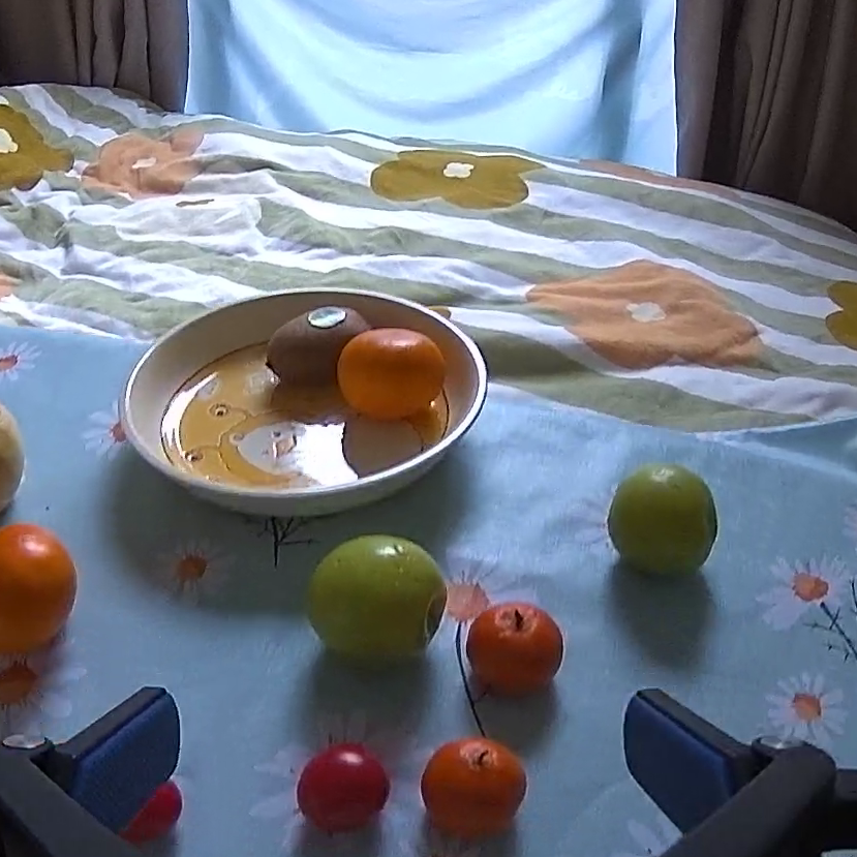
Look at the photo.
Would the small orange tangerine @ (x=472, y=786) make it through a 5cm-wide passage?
yep
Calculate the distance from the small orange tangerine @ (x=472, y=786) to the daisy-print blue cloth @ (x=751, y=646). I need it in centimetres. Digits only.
15.6
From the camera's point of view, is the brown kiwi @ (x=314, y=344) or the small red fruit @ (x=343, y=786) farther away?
brown kiwi
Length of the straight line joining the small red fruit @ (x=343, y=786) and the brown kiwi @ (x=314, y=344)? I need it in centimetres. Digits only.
26.2
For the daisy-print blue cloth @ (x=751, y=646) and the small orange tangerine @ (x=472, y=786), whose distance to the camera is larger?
daisy-print blue cloth
